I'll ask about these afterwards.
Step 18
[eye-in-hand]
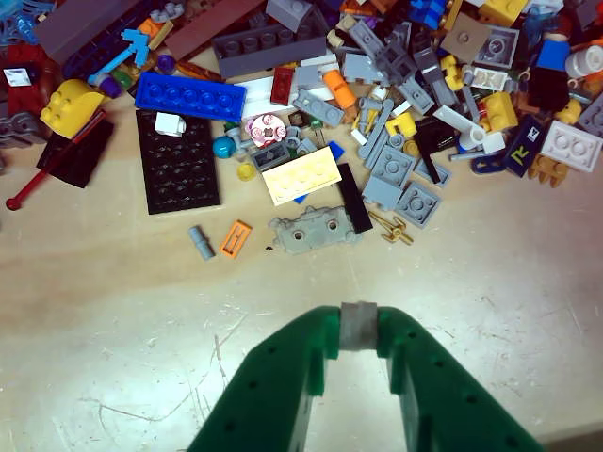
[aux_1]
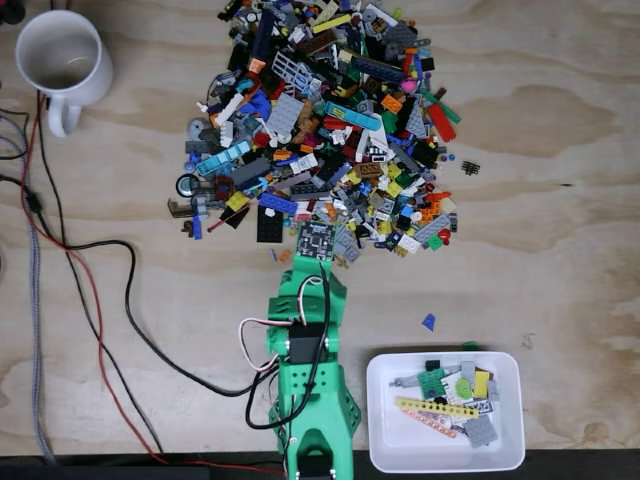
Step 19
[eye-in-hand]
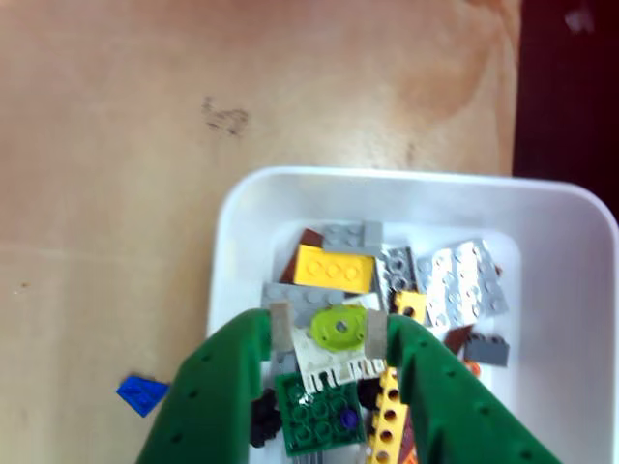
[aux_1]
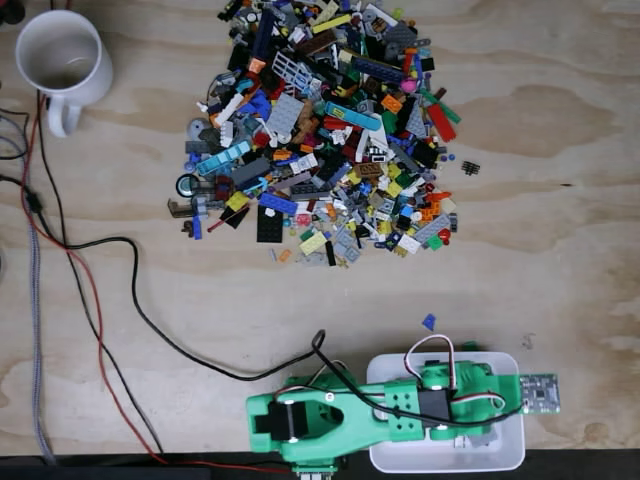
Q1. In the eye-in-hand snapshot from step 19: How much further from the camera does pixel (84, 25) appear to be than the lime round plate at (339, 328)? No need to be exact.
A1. Pixel (84, 25) sits 0.05 m further back.

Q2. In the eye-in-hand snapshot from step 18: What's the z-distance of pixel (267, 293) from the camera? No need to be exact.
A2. Its depth is about 0.16 m.

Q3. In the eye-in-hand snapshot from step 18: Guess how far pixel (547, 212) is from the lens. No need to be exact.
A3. The depth is 0.16 m.

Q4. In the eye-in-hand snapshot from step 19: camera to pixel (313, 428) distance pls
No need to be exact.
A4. 0.16 m from the camera.

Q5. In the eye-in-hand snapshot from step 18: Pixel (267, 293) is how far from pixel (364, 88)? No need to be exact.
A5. They're about 0.11 m apart.

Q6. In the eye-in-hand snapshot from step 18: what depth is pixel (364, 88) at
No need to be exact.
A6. Looks like 0.16 m.

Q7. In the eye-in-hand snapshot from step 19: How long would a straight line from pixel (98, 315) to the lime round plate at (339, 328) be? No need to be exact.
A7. 0.14 m or so.

